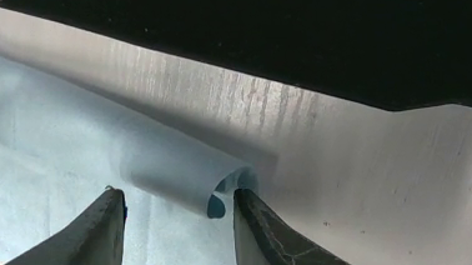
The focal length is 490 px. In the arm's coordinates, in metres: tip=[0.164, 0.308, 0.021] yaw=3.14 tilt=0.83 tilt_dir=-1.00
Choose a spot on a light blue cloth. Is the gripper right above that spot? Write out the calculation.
Light blue cloth: pixel (53, 141)
Spot straight below the gripper: (178, 198)
Offset right in the image ≈ -0.056 m
Offset up in the image ≈ 0.010 m
Image right, in the arm's axes = (cos(yaw), sin(yaw)) = (cos(3.14), sin(3.14)) = (-1.000, 0.002)
Image up, in the arm's axes = (-sin(yaw), cos(yaw)) = (-0.002, -1.000)
Move = offset right × image right + offset up × image up = -0.056 × (-1.000, 0.002) + 0.010 × (-0.002, -1.000) = (0.056, -0.010) m
New position = tip + move = (0.164, 0.308) + (0.056, -0.010) = (0.220, 0.298) m
Distance to move = √(0.056² + (-0.010)²) = 0.057 m
Lined up (within 0.02 m)? 0.057 ≥ 0.02, so no
